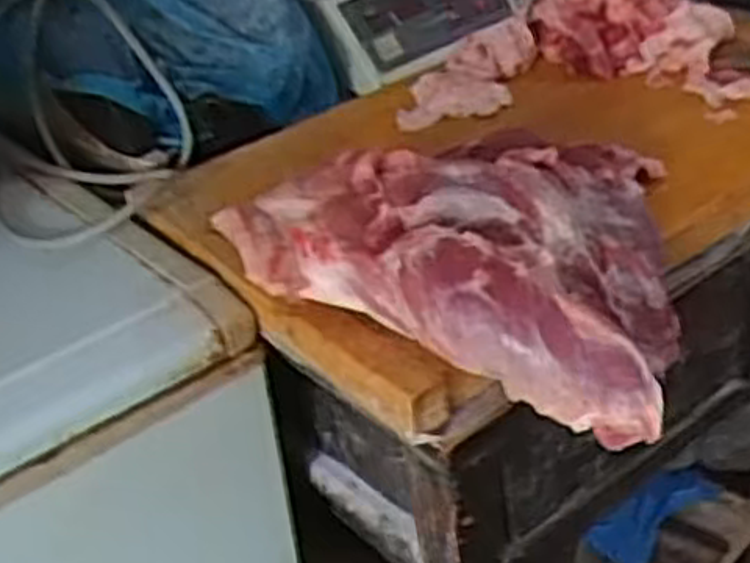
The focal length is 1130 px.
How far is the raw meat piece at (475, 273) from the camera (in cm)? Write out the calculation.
Edges: (211, 218), (661, 424)
True size ≈ 34.2 cm
Size in pixels = √((661 − 211)² + (424 − 218)²) = 495 px
Distance from the camera = focal length × true size / size in pixels = 1130 × 34.2 / 495 = 78.1 cm
